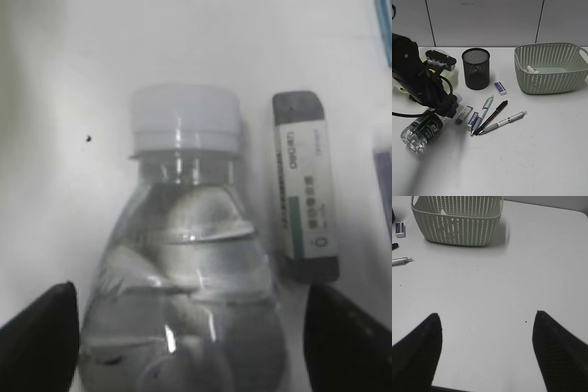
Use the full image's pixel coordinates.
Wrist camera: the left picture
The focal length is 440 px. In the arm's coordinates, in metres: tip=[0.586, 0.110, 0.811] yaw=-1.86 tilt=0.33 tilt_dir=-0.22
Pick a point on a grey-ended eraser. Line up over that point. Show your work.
Grey-ended eraser: pixel (305, 199)
Spot straight below the gripper: (192, 289)
Error right in the picture ≈ 0.038 m
Error up in the picture ≈ 0.033 m
Picture right, in the arm's axes = (cos(yaw), sin(yaw)) = (cos(-1.86), sin(-1.86)) = (-0.285, -0.958)
Picture up, in the arm's axes = (-sin(yaw), cos(yaw)) = (0.958, -0.285)
Move = error right × picture right + error up × picture up = 0.038 × (-0.285, -0.958) + 0.033 × (0.958, -0.285) = (0.021, -0.046) m
New position = tip + move = (0.586, 0.110) + (0.021, -0.046) = (0.607, 0.064) m
Distance to move = √(0.021² + (-0.046)²) = 0.051 m
Lined up already (within 0.02 m)? 0.051 ≥ 0.02, so no
